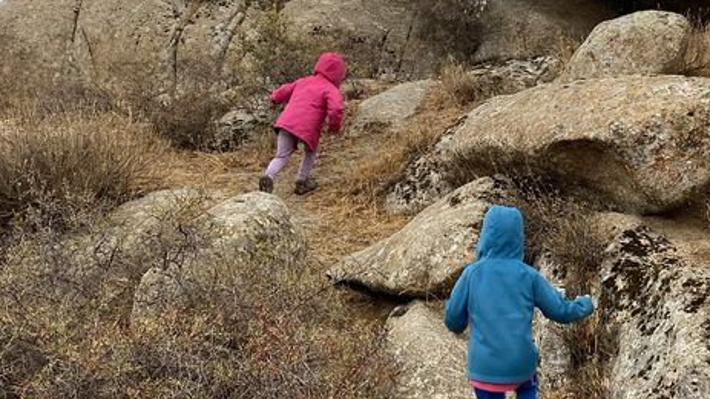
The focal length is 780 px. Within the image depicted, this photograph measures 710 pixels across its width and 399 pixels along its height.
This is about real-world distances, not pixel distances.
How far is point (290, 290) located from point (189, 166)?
5.50m

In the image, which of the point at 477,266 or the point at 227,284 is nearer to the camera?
the point at 477,266

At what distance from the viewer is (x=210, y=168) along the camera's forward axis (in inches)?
424

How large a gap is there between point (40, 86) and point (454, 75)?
7874 mm

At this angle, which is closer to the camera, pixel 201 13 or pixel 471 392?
pixel 471 392

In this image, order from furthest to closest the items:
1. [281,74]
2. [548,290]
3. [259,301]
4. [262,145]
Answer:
[281,74] → [262,145] → [259,301] → [548,290]

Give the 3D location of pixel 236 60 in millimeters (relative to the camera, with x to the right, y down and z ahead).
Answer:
(-2215, -2634, 14805)

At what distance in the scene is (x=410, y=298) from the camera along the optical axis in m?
6.23

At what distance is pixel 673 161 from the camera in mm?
5930

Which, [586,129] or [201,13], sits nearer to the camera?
[586,129]

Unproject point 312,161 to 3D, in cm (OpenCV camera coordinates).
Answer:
(-52, -47, 967)

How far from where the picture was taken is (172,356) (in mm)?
4938

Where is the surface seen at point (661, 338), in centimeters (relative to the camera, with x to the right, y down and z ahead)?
(181, 82, 454)

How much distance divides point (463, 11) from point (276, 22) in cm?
403

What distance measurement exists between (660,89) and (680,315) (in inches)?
94.9

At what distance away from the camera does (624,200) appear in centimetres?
624

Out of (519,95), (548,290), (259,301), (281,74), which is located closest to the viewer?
(548,290)

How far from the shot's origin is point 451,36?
1579 centimetres

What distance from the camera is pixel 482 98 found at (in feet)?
38.0

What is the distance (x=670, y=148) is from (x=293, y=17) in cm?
1128

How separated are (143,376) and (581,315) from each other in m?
2.68

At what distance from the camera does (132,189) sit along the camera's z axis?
27.2 ft

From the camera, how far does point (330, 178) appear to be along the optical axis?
1003 cm
